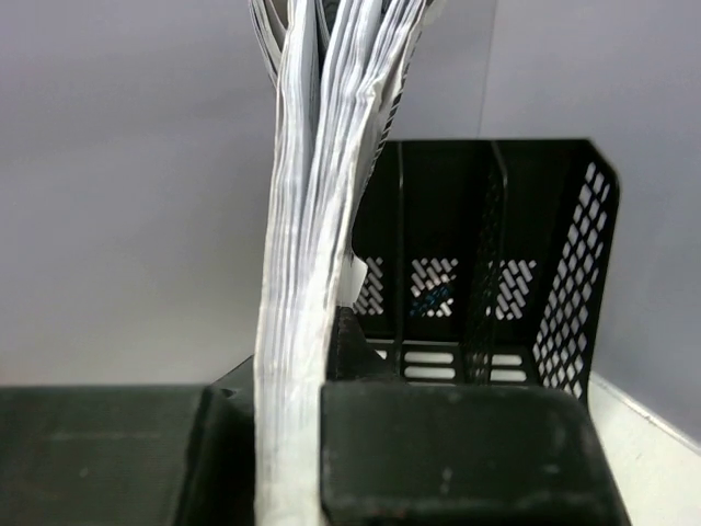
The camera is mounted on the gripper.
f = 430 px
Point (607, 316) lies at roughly 49.8 centimetres from the camera.
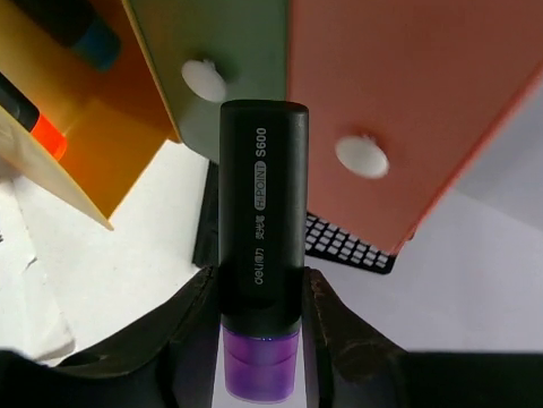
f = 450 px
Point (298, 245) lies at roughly 12.7 centimetres from the camera.
